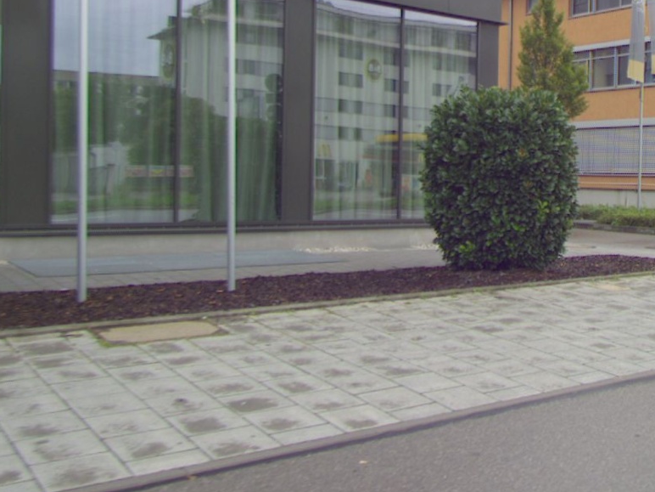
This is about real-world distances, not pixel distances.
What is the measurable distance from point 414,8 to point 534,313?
8.75 m

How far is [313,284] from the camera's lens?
367 inches

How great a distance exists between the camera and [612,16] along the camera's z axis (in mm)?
31704

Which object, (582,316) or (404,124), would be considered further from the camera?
(404,124)

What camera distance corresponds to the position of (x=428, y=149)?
408 inches

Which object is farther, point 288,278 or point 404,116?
point 404,116

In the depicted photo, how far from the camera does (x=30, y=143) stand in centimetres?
1189

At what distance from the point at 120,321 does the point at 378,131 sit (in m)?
8.55

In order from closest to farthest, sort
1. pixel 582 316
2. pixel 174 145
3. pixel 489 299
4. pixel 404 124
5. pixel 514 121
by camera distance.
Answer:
pixel 582 316, pixel 489 299, pixel 514 121, pixel 174 145, pixel 404 124

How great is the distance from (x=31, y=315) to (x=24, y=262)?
4366mm

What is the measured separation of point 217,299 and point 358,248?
20.4 feet

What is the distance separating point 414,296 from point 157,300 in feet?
7.37

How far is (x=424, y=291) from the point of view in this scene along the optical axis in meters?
8.24

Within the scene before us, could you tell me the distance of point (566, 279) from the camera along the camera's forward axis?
9.11m

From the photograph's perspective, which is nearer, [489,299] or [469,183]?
[489,299]

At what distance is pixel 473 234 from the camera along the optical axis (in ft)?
33.1

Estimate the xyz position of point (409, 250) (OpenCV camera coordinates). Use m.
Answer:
(1.31, 0.07, 13.33)

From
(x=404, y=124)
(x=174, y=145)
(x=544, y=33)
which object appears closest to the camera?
(x=174, y=145)

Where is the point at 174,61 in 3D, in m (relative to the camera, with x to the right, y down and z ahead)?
(-2.17, -2.61, 12.82)

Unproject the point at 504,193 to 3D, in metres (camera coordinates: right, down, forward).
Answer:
(2.09, -0.59, 9.78)

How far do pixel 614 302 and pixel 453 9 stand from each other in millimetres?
8300

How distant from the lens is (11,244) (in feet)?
38.6

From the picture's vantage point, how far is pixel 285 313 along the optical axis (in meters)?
7.31
